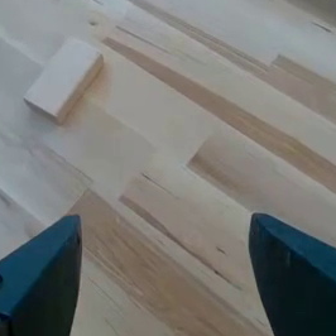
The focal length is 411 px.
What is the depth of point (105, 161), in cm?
28.9
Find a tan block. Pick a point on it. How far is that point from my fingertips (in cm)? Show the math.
Where the fingertips would meet: pixel (171, 231), depth ≈ 10.9 cm
Tan block: pixel (63, 77), depth ≈ 29.7 cm
Ahead = object depth - fingertip depth = 29.7 - 10.9 = 18.8 cm
Right of the fingertips ≈ -6.0 cm
Down from the fingertips ≈ -7.9 cm
Total distance = sqrt(ahead^2 + right^2 + down^2) = sqrt(18.8^2 + (-6.0)^2 + (-7.9)^2) = 21.3 cm
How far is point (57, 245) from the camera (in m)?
0.086
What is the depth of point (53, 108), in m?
0.289
